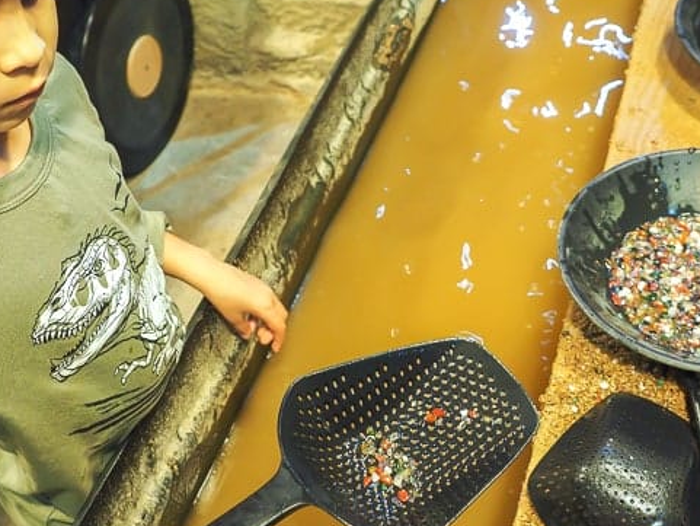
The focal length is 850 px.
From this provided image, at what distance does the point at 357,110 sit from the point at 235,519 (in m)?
0.73

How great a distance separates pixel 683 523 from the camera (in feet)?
2.65

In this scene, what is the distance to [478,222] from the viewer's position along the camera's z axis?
1.33 metres

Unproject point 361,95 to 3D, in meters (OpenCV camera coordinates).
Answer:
(0.02, -0.26, 1.34)

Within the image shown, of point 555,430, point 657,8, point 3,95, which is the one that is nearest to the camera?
point 3,95

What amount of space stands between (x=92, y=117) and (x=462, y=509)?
62cm

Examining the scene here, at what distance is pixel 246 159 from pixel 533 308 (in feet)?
5.28

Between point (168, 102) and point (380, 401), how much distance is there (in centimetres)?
175

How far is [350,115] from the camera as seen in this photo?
4.34ft

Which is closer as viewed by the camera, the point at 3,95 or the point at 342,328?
the point at 3,95

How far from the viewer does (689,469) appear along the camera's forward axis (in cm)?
84

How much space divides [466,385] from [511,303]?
0.31m

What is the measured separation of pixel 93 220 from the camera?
887mm

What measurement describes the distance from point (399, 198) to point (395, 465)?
561 millimetres

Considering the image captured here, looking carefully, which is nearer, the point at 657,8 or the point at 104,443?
the point at 104,443

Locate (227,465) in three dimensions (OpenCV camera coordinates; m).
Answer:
(-0.16, 0.27, 1.11)

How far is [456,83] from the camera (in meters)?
1.51

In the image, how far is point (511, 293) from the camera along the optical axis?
1.23 m

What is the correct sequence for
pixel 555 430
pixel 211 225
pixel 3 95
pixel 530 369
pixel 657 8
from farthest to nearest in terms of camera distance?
1. pixel 211 225
2. pixel 657 8
3. pixel 530 369
4. pixel 555 430
5. pixel 3 95

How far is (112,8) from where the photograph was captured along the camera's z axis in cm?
204

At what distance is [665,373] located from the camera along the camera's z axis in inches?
37.4

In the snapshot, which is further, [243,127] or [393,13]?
[243,127]

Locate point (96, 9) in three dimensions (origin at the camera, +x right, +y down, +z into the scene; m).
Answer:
(-0.58, -0.58, 1.95)
